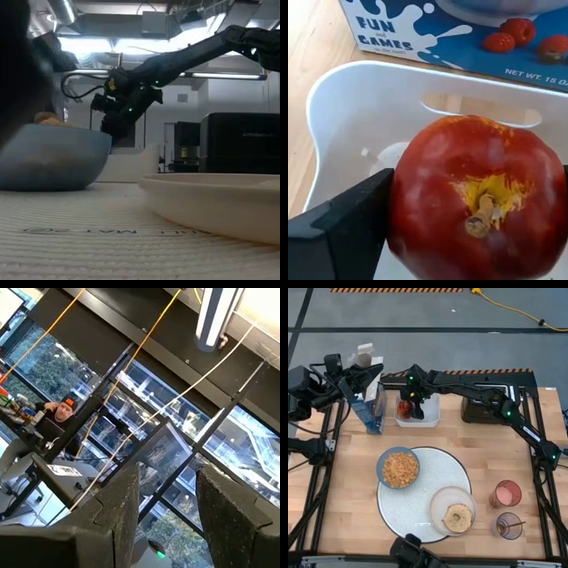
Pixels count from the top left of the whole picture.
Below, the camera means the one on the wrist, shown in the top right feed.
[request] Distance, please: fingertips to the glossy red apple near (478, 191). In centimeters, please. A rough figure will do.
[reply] 3 cm
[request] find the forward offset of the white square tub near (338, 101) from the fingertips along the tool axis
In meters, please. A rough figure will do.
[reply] 0.01 m
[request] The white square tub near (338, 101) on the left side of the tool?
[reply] Yes
